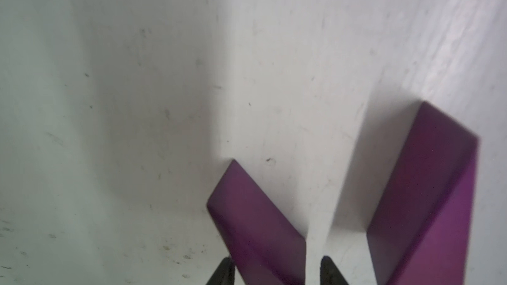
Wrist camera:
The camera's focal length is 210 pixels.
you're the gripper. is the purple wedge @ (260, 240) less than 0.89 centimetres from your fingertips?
no
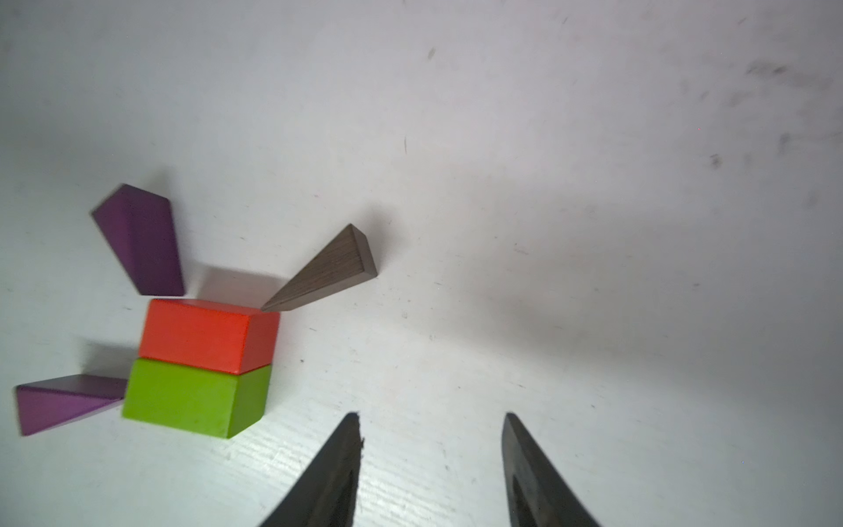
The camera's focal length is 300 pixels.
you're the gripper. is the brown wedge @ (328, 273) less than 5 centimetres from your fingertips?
no
